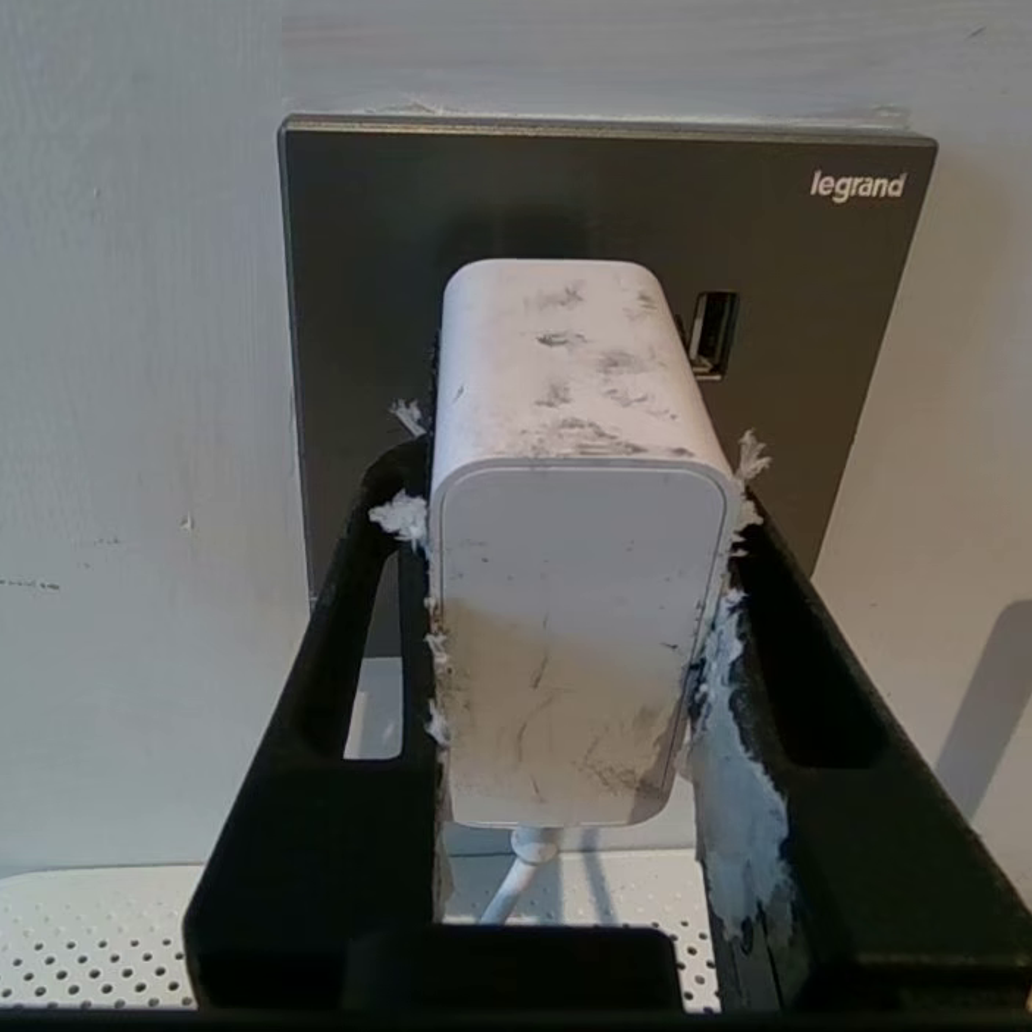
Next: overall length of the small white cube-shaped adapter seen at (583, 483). ~0.069 meters.
